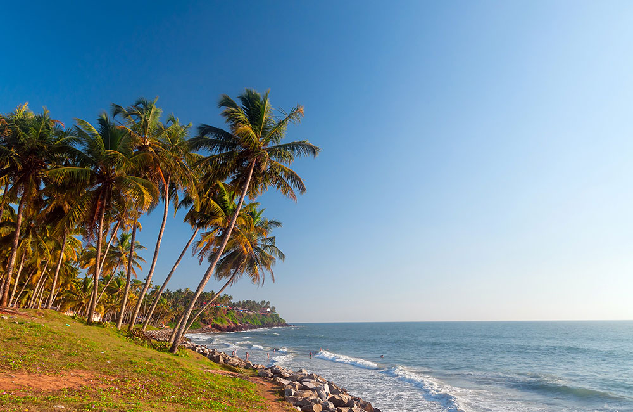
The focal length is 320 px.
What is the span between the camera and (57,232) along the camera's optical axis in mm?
17734

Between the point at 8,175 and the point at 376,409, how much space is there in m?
21.9

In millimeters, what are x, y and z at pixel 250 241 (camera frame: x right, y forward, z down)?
(-4964, 24156, 2684)

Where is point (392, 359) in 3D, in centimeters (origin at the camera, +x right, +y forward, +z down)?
(1056, 4456, 2116)

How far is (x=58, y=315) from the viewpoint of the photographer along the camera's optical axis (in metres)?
18.2

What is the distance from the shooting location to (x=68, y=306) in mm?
47156

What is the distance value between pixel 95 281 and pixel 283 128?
1338 centimetres

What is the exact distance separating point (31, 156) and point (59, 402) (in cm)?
1564

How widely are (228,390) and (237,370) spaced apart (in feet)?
25.3

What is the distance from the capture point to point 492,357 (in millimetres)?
45500

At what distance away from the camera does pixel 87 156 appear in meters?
16.8

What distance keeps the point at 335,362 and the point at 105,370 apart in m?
32.7

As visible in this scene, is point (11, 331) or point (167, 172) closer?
point (11, 331)

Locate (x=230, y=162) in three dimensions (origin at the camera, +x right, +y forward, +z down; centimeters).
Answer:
(-500, 1861, -251)

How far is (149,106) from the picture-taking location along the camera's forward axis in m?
19.6

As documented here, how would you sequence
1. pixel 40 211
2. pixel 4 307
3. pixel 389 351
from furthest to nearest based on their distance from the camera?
pixel 389 351, pixel 40 211, pixel 4 307

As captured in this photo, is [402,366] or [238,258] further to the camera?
[402,366]

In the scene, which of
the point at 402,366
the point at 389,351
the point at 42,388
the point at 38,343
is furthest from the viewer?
the point at 389,351

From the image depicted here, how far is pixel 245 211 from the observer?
22.8 m

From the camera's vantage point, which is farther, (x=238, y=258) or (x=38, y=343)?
(x=238, y=258)

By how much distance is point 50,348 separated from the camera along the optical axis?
10.5 metres

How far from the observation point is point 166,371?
11.3 metres

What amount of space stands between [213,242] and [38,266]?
17.4 meters
